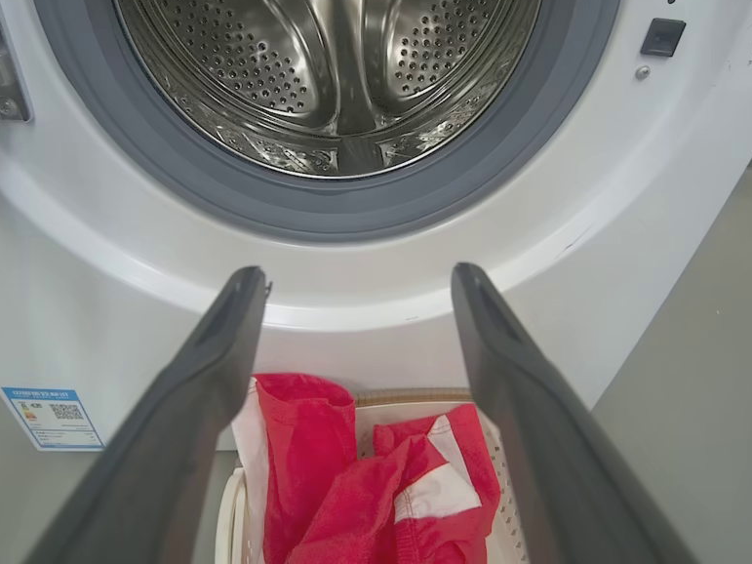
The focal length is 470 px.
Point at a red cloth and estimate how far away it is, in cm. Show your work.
Location: (398, 506)
Edges: (268, 469), (493, 469)
Span in the image = 493 - 268 = 225 px
Real span ≈ 18.2 cm
Depth = focal length × real span / span in the image = 470 × 18.2 / 225 = 38.0 cm
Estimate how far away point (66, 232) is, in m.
0.33
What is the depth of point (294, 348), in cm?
42.0
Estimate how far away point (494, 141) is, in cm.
33.7
